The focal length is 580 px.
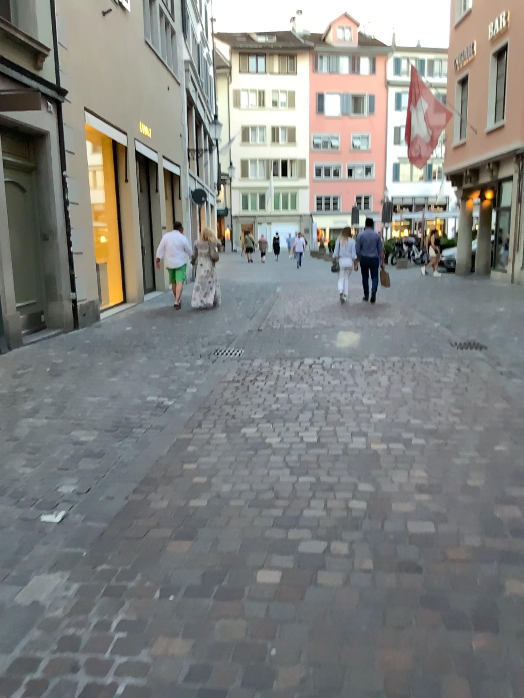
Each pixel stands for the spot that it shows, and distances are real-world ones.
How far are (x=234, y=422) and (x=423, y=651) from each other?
2.51m

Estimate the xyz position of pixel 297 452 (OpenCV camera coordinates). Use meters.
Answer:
(0.23, 0.69, 3.59)

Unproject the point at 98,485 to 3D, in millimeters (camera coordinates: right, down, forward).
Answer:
(-902, 800, 3227)

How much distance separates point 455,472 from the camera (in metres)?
3.21

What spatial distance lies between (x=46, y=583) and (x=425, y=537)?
62.3 inches

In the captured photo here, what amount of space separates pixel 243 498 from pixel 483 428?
1834mm

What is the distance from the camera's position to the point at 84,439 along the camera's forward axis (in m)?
3.94

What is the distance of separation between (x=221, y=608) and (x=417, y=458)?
1746 millimetres

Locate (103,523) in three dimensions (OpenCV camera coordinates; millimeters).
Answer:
(-752, 873, 2785)

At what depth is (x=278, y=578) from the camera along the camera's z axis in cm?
224

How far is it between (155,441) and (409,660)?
8.02ft

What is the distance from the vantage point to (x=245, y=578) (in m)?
2.25

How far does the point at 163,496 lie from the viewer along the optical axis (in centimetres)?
307

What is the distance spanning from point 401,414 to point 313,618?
2.39 m

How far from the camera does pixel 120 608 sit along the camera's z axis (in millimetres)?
2102

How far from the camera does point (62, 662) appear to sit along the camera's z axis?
183 centimetres

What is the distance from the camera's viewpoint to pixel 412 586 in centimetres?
217

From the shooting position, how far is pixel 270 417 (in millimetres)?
4273
